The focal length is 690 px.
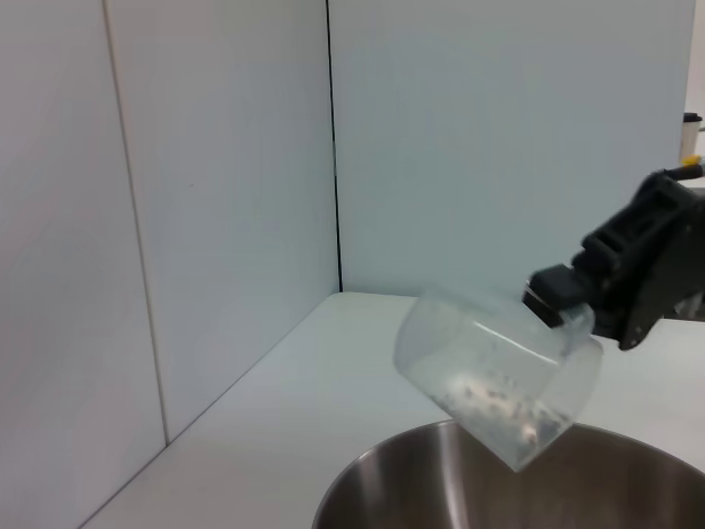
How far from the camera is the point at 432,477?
41.3cm

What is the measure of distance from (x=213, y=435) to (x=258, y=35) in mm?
366

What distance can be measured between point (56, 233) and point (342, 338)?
39.7 centimetres

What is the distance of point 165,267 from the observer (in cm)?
54.8

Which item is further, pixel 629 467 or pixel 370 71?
pixel 370 71

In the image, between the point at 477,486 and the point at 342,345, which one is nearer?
the point at 477,486

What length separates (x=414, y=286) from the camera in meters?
0.892

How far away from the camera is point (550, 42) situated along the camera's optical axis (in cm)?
73.9

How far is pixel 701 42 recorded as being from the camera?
2.175 meters

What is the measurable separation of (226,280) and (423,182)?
11.96 inches

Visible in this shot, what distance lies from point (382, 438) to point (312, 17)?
458 mm

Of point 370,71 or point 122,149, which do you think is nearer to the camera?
point 122,149

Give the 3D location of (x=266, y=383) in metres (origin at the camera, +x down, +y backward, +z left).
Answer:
(0.117, -0.683, 0.084)

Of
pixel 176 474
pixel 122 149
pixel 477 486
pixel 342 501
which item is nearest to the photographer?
pixel 342 501

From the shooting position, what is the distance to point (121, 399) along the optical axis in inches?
20.36

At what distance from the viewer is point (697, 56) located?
2191 millimetres

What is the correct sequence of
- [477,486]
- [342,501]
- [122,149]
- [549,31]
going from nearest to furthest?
1. [342,501]
2. [477,486]
3. [122,149]
4. [549,31]

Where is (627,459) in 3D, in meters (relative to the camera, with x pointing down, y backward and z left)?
(0.110, -0.396, -0.155)

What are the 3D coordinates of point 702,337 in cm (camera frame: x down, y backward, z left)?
(7.6, -73.4, -36.3)

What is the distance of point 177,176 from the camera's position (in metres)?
0.551

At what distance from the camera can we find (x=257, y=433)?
1.960 feet

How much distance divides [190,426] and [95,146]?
0.269m

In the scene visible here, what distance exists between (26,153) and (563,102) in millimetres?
554
